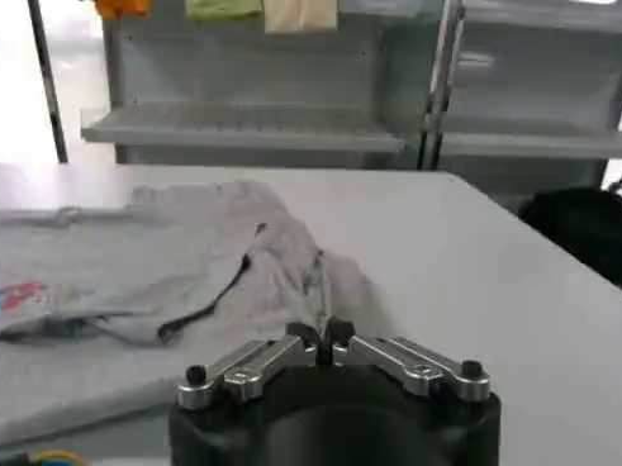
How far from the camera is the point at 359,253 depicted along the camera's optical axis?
433 mm

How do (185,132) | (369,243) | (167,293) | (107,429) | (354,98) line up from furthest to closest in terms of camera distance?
(354,98)
(185,132)
(369,243)
(167,293)
(107,429)

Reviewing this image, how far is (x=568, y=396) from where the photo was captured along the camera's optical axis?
266mm

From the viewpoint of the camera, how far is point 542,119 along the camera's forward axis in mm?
1661

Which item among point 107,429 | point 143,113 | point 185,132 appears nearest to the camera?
point 107,429

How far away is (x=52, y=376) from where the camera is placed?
0.792ft

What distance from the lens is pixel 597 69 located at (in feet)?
5.260

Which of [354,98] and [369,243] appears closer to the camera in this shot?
[369,243]

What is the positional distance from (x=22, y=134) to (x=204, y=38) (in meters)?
0.901

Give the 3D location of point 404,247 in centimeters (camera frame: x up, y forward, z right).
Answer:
(-1.6, 45.2, 10.1)

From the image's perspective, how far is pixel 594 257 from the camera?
1.286 m

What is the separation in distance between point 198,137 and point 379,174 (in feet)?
2.123

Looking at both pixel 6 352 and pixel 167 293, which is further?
pixel 167 293

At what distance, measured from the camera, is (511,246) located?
0.472 m

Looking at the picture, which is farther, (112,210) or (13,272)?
(112,210)

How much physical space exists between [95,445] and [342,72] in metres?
1.472

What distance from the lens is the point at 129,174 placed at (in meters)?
0.616

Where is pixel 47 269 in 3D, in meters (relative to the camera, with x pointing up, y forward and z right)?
(-0.031, 0.361, -0.229)

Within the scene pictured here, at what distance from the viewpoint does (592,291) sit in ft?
1.278

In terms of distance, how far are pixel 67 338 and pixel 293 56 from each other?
1.365 m

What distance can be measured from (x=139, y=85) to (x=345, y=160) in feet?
2.512

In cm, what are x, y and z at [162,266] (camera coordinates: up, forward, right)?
(-3.0, 36.9, -13.1)

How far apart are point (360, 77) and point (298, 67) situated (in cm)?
22.6
